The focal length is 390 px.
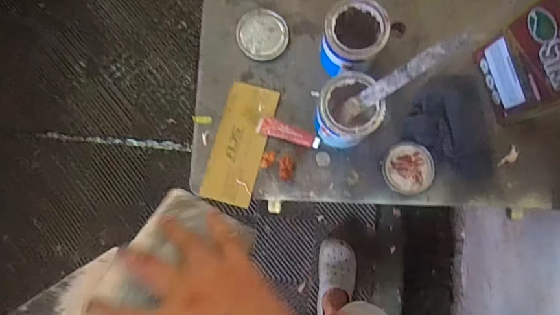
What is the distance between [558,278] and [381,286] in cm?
55.1

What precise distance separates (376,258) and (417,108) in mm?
739

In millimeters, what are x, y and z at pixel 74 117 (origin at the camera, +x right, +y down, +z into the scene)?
(-752, -146, 1420)

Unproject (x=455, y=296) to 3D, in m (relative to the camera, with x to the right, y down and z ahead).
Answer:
(0.637, 0.505, 1.411)

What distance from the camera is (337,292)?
1219 millimetres

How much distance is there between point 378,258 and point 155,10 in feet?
3.986

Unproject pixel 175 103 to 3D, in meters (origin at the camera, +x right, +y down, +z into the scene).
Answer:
(-0.378, -0.197, 1.412)

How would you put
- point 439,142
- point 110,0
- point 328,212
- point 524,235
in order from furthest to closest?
point 110,0, point 328,212, point 524,235, point 439,142

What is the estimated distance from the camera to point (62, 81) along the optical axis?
143.9 centimetres

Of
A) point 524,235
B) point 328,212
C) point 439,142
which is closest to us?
point 439,142

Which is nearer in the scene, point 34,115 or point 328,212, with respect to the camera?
point 328,212

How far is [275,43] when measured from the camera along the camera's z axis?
2.479 ft

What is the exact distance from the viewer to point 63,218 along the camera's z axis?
140.5 centimetres

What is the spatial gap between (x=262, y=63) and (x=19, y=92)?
120.4 cm

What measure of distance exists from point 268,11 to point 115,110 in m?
0.881

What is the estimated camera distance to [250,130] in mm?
740

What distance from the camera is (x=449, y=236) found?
1479 mm

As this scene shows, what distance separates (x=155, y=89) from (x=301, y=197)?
0.886 m

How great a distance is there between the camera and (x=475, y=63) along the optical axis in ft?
2.421

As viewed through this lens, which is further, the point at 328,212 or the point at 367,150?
the point at 328,212

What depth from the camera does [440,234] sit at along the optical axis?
1495mm

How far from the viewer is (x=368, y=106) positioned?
0.643 meters

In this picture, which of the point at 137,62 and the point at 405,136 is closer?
the point at 405,136
